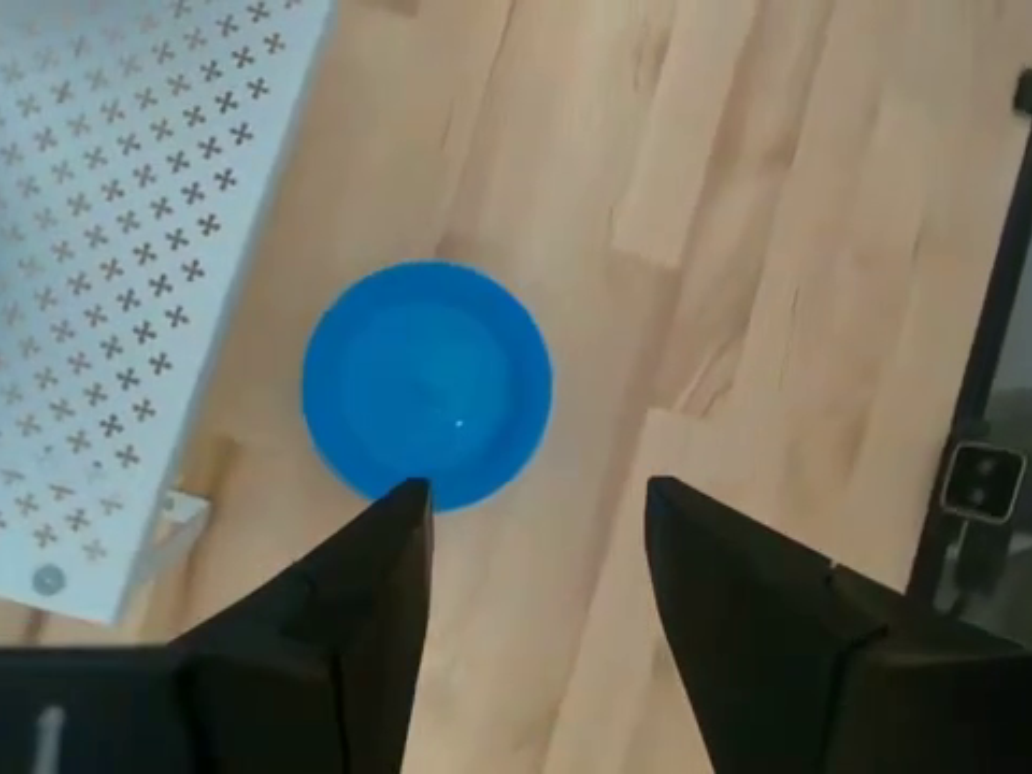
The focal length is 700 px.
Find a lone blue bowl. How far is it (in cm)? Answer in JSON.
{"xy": [428, 416], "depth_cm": 37.6}
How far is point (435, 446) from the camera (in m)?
0.376
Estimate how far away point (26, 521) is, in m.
0.222
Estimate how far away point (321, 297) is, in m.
0.369
